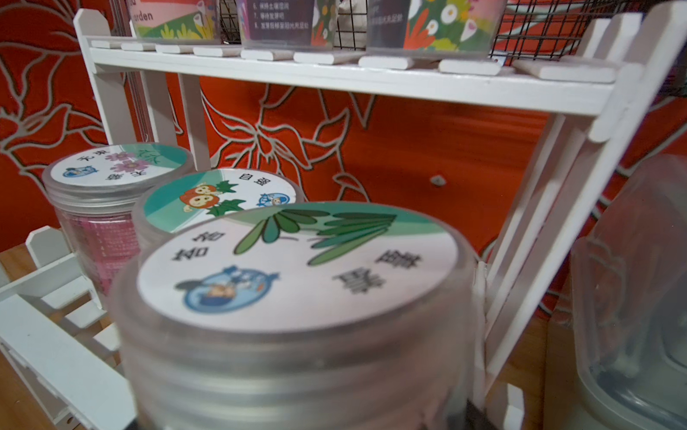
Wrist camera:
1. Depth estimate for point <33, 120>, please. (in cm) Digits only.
44.9
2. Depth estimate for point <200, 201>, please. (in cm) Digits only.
13.9
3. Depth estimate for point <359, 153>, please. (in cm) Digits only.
46.0
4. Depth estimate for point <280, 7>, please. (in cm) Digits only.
14.1
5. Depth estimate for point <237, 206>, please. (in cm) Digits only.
13.8
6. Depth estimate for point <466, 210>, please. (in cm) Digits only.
42.7
